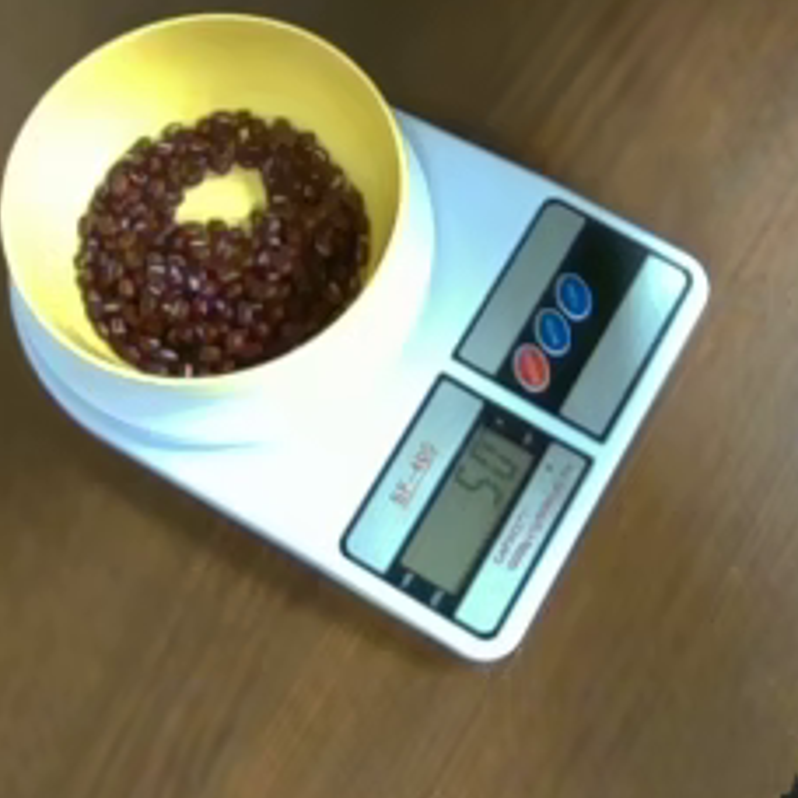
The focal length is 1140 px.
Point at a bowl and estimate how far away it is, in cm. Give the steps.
Location: (197, 64)
Opposite edges: (142, 28), (279, 410)
Apparent span = √((279 - 142)² + (410 - 28)²) = 406 px
Real span ≈ 12.5 cm
Depth = focal length · real span / apparent span = 1140 · 12.5 / 406 = 35.1 cm
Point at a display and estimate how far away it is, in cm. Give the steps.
Location: (446, 551)
Opposite edges: (426, 580), (510, 438)
Apparent span = √((510 - 426)² + (580 - 438)²) = 165 px
Real span ≈ 5.3 cm
Depth = focal length · real span / apparent span = 1140 · 5.3 / 165 = 36.6 cm
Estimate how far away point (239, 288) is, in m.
0.358
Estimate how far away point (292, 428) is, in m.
0.361
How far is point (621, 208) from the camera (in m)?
0.403
